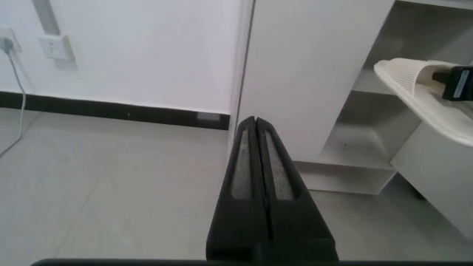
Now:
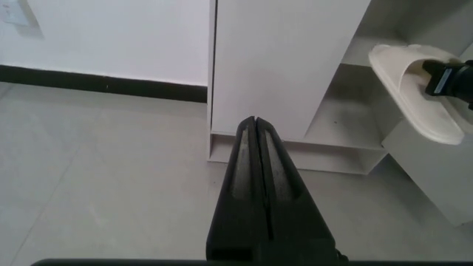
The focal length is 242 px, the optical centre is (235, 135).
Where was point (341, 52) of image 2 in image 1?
[351, 78]
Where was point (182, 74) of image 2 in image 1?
[200, 103]
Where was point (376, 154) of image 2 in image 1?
[385, 174]
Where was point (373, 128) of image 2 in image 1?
[380, 149]
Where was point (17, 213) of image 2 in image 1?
[45, 232]
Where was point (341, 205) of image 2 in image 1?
[356, 224]
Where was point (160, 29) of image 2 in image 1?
[184, 63]
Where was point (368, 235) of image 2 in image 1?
[385, 253]
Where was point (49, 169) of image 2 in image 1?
[75, 190]
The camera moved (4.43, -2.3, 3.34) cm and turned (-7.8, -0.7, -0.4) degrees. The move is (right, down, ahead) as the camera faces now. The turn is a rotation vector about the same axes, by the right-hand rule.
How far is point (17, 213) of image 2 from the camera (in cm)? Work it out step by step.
Match in image 1: (45, 232)
Lens distortion: small
With the camera's turn undone = (45, 232) rotated by (7.8, 0.7, 0.4) degrees = (57, 194)
Shift in x = 57 − 17 = 40 px
Pixels from centre = 57 − 235 = -178 px
Depth = (focal length × move right − pixels from centre × move ahead) / shift = (242 × 4.43 − (-178) × 3.34) / 40 = (1072.06 − (-594.52)) / 40 = 1666.58 / 40 = 41.7 cm
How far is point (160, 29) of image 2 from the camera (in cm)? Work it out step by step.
Match in image 1: (184, 63)
Lens distortion: small
With the camera's turn undone = (184, 63) rotated by (7.8, 0.7, 0.4) degrees = (185, 25)
Shift in x = 185 − 160 = 25 px
Pixels from centre = 185 − 235 = -50 px
Depth = (focal length × move right − pixels from centre × move ahead) / shift = (242 × 4.43 − (-50) × 3.34) / 25 = (1072.06 − (-167)) / 25 = 1239.06 / 25 = 49.6 cm
